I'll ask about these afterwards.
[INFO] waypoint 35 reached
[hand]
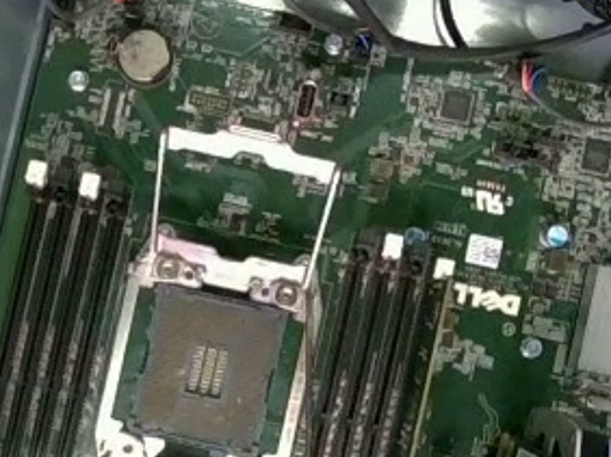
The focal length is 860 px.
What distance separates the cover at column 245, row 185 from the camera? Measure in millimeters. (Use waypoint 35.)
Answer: Along the camera's viewing axis, the cover at column 245, row 185 is 334 millimetres out.
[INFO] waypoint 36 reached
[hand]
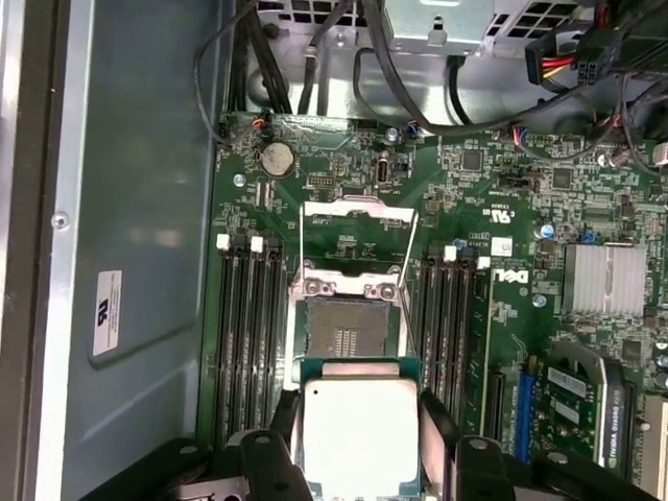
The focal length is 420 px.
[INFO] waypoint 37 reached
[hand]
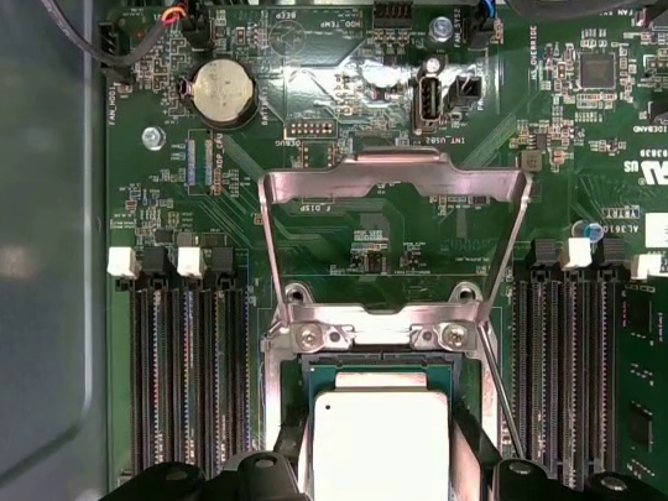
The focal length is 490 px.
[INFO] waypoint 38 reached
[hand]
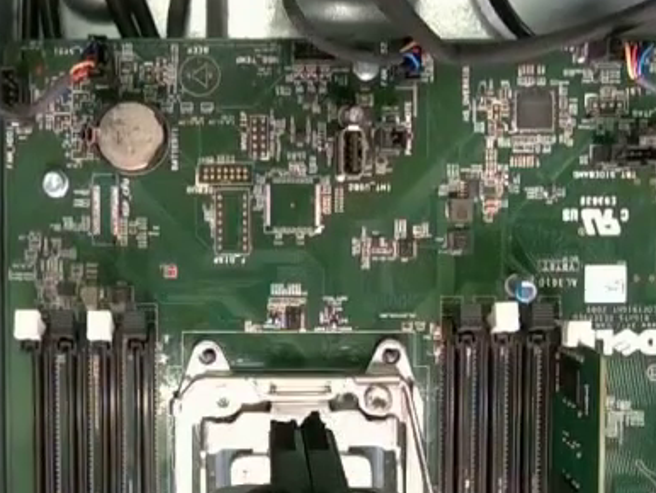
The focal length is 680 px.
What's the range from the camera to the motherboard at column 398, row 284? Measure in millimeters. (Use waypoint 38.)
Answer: As far as I can tell, the motherboard at column 398, row 284 is 209 millimetres from the camera.
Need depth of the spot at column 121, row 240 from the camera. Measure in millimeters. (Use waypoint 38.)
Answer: The camera sees the spot at column 121, row 240 at a depth of 200 millimetres.
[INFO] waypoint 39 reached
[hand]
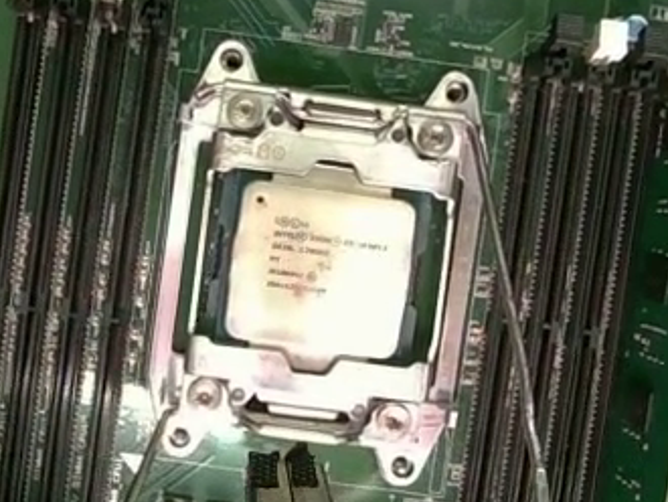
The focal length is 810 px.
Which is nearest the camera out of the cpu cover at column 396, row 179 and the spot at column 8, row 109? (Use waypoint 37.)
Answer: Checking the cpu cover at column 396, row 179 against the spot at column 8, row 109, the one with less depth is the spot at column 8, row 109.
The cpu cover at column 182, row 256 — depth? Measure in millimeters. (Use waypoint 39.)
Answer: The camera depth at the cpu cover at column 182, row 256 is 194 millimetres.
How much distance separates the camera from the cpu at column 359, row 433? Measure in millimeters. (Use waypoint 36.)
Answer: The distance from the camera to the cpu at column 359, row 433 is 144 millimetres.
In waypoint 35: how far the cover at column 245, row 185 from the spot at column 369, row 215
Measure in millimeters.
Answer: The 3D distance between the cover at column 245, row 185 and the spot at column 369, row 215 comes to 49 millimetres.
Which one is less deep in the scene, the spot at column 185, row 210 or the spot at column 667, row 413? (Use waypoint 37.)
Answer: Comparing how far the spot at column 185, row 210 and the spot at column 667, row 413 are from the camera, the nearer is the spot at column 667, row 413.
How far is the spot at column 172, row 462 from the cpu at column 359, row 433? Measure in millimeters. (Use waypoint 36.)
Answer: The distance of the spot at column 172, row 462 from the cpu at column 359, row 433 is about 68 millimetres.
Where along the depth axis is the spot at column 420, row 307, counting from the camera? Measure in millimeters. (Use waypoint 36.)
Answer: As far as I can tell, the spot at column 420, row 307 is 258 millimetres from the camera.
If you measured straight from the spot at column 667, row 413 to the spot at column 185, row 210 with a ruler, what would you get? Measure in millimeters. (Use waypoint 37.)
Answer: The Euclidean distance from the spot at column 667, row 413 to the spot at column 185, row 210 measures 155 millimetres.
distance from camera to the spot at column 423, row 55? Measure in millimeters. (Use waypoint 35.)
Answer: Measured from the camera, the spot at column 423, row 55 is 330 millimetres away.
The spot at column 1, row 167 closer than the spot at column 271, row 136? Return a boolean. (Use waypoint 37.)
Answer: True
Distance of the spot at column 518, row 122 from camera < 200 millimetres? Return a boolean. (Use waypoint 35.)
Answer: False
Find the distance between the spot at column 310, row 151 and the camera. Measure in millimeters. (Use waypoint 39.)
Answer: The distance between the lens and the spot at column 310, row 151 is 190 millimetres.
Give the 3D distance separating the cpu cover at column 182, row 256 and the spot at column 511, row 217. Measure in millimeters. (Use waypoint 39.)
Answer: The distance from the cpu cover at column 182, row 256 to the spot at column 511, row 217 is 81 millimetres.
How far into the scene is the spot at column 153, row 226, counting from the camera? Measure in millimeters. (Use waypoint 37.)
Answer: Looking through the camera, the spot at column 153, row 226 is about 163 millimetres away.
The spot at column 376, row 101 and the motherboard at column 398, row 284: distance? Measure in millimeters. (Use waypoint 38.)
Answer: The spot at column 376, row 101 and the motherboard at column 398, row 284 are 56 millimetres apart.
